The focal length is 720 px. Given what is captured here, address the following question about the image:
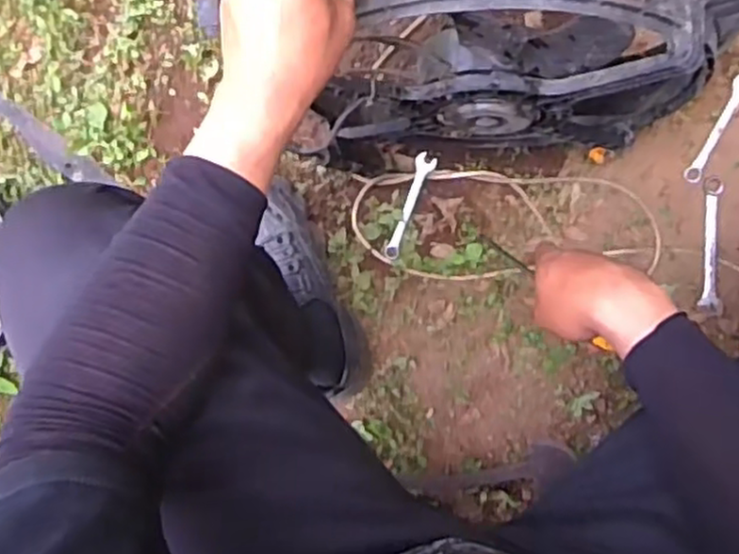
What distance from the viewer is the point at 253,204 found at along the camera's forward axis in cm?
45.3

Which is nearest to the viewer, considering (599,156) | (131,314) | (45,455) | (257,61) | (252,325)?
(45,455)

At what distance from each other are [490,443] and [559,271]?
1.287 feet

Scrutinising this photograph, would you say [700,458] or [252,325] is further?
[252,325]

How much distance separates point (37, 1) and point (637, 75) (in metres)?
0.77

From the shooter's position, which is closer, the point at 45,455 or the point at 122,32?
the point at 45,455

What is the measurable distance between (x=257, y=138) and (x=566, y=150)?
1.806 ft

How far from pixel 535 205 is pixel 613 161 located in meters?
0.11

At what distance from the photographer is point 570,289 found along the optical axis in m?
0.55

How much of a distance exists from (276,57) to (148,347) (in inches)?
7.71

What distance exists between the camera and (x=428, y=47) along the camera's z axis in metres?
0.66

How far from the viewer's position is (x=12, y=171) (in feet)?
3.08

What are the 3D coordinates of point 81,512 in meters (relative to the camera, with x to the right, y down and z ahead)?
(-0.133, 0.109, 0.333)

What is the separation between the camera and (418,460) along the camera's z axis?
89.1 cm

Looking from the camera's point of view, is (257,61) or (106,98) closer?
(257,61)

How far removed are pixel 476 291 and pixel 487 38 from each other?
36.6 cm

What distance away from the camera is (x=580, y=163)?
898mm

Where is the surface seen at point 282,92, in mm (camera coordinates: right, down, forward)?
(-55, -117, 458)

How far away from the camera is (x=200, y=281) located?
1.380ft

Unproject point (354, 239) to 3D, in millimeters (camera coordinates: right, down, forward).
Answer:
(-18, -47, 914)

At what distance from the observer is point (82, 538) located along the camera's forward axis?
0.32 metres

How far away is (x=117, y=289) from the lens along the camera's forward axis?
1.356ft

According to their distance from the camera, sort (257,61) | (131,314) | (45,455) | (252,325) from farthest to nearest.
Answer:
(252,325), (257,61), (131,314), (45,455)
